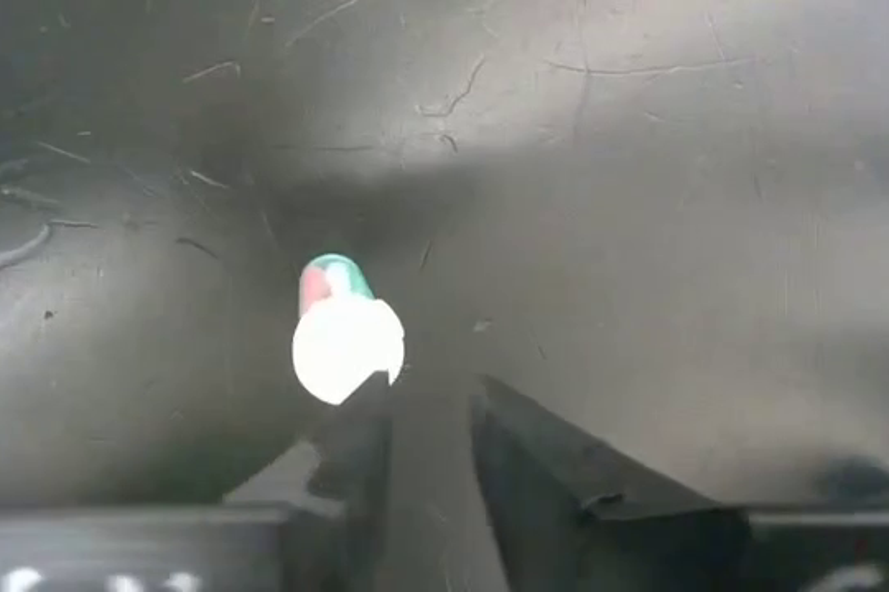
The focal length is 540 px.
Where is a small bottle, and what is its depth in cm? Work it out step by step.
Pixel: (349, 334)
Edge pixels: (298, 325), (402, 337)
Apparent size = √((402 − 298)² + (337 − 325)²) = 105 px
Real size ≈ 2.5 cm
Depth = focal length × real size ÷ apparent size = 540 × 2.5 ÷ 105 = 12.9 cm
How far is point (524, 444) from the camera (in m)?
0.074
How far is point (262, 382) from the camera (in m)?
0.197
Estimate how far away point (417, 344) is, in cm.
20.1
